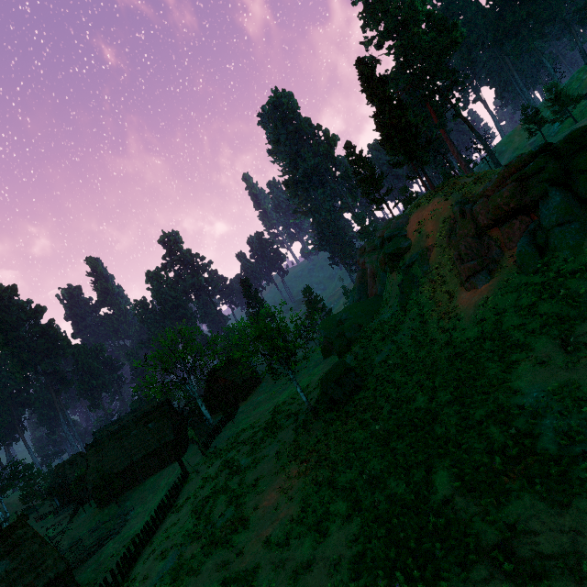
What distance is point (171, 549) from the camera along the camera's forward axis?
2000 cm

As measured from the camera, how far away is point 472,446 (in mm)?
12250

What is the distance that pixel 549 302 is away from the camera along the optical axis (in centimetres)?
1514

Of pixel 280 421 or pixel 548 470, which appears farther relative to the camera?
pixel 280 421

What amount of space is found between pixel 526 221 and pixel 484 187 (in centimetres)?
409

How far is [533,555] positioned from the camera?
8406 mm

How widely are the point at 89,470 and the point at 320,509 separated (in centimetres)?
4066

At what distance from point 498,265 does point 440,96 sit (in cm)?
4662

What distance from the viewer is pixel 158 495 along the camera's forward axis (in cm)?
3453

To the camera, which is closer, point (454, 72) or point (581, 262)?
point (581, 262)

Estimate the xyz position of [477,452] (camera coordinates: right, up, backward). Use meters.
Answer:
(7.48, -6.48, -11.95)

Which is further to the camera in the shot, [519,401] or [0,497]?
[0,497]

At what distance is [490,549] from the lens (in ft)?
29.2

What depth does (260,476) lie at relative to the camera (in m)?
22.3

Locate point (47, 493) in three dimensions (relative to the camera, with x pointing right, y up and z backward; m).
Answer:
(-39.15, -31.86, -46.66)

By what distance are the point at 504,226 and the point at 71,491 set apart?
6921 centimetres

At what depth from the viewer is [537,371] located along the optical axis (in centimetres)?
1287

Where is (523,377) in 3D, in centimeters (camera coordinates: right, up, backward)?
(1035, -378, -1323)

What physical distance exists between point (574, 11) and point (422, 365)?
100016mm

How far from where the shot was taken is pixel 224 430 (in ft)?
133

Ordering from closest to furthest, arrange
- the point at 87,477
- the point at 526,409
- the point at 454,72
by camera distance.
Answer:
the point at 526,409
the point at 87,477
the point at 454,72

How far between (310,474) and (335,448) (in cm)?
221

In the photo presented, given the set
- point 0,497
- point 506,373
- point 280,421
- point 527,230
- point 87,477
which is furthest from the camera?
point 0,497
